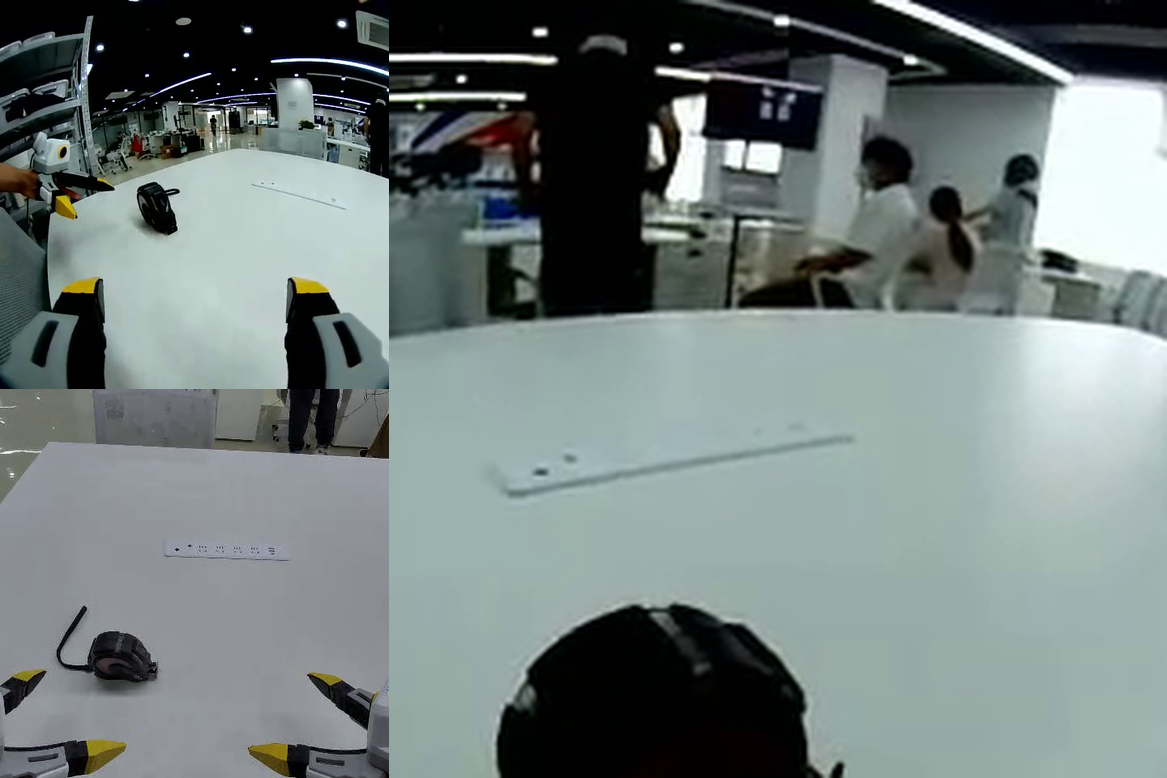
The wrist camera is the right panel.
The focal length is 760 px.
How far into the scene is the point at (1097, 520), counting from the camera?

521 mm.

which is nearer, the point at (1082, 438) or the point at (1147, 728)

The point at (1147, 728).

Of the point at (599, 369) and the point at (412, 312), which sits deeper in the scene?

The point at (412, 312).

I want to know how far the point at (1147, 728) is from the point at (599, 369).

665 mm.

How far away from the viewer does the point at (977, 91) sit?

6840 mm.

